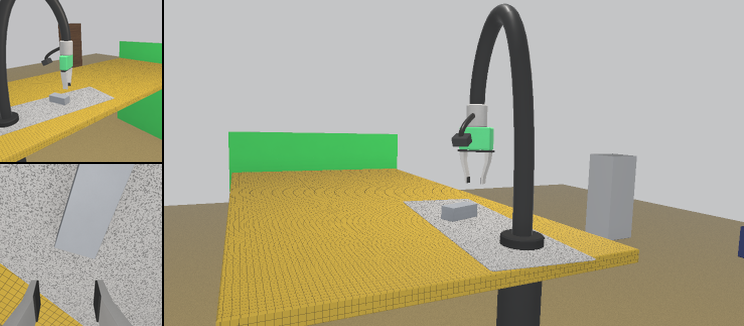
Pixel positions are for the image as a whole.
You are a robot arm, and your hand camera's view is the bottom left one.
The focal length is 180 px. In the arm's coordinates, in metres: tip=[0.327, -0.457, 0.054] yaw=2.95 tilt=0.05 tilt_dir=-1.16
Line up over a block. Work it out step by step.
Block: pixel (91, 207)
Spot straight below the gripper: (68, 244)
Gap right in the image ≈ 0.020 m
Gap up in the image ≈ 0.051 m
Image right, in the arm's axes = (cos(yaw), sin(yaw)) = (cos(2.95), sin(2.95)) = (-0.982, 0.190)
Image up, in the arm's axes = (-sin(yaw), cos(yaw)) = (-0.190, -0.982)
Move = gap right × image right + gap up × image up = 0.020 × (-0.982, 0.190) + 0.051 × (-0.190, -0.982) = (-0.029, -0.046) m
Goal = tip + move = (0.327, -0.457) + (-0.029, -0.046) = (0.298, -0.503) m
Distance to move = √((-0.029)² + (-0.046)²) = 0.054 m
Lined up already (within 0.02 m)? 0.054 ≥ 0.02, so no
